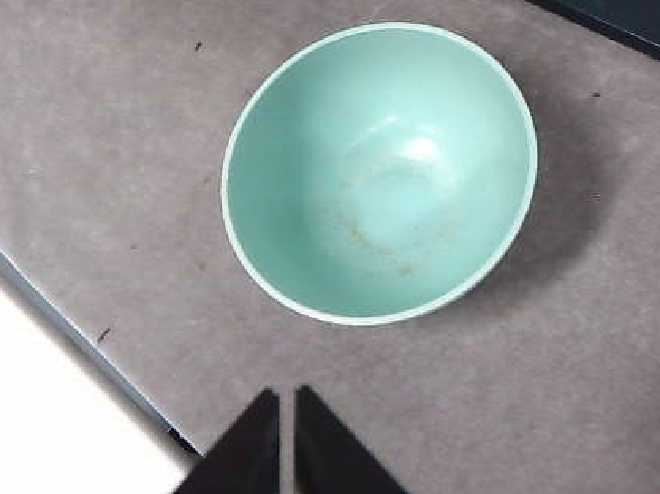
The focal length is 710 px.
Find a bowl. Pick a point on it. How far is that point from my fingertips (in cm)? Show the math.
Where the fingertips would meet: at (288, 411), depth ≈ 12.3 cm
Bowl: at (382, 155), depth ≈ 31.8 cm
Ahead = object depth - fingertip depth = 31.8 - 12.3 = 19.5 cm
Right of the fingertips ≈ 4.3 cm
Down from the fingertips ≈ -6.7 cm
Straight-line distance = sqrt(ahead^2 + right^2 + down^2) = sqrt(19.5^2 + 4.3^2 + (-6.7)^2) = 21.1 cm
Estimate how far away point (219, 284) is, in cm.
33.7
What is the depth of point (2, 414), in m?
0.35
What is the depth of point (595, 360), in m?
0.27
